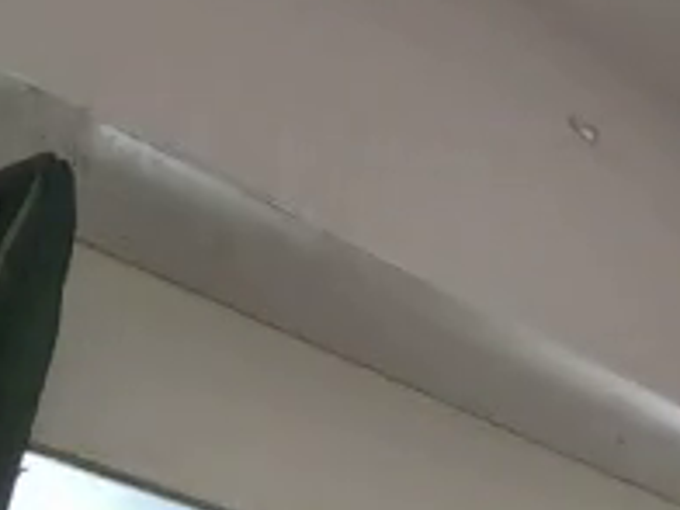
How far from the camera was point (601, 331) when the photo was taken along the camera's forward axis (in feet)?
0.580

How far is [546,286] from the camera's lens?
0.580 feet

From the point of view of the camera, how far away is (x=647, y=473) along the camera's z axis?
18.0 centimetres

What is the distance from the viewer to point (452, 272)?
16.3 cm

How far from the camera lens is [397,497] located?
143mm

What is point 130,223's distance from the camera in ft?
0.484

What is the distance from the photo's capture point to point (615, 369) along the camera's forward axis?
17.2 centimetres

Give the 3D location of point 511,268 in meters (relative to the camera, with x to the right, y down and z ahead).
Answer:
(0.027, 0.002, 0.175)

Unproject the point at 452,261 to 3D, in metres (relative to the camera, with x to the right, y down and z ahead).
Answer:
(0.017, 0.001, 0.166)

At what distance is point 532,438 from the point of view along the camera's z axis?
0.173 meters

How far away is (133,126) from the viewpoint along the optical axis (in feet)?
0.470
